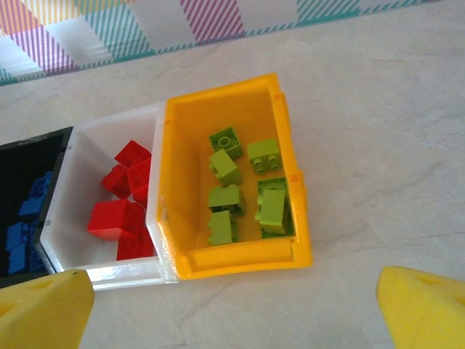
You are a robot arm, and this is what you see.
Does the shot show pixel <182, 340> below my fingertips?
Yes.
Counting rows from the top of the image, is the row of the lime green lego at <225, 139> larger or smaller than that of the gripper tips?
Smaller.
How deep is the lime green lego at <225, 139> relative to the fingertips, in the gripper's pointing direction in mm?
242
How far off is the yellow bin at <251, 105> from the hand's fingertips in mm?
236
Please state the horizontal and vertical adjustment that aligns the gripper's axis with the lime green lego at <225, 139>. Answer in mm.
left: 7, down: 35
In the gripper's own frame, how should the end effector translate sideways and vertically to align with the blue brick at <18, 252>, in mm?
left: 243, down: 149
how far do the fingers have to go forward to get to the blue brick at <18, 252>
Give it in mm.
182
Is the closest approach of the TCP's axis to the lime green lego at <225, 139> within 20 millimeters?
No.
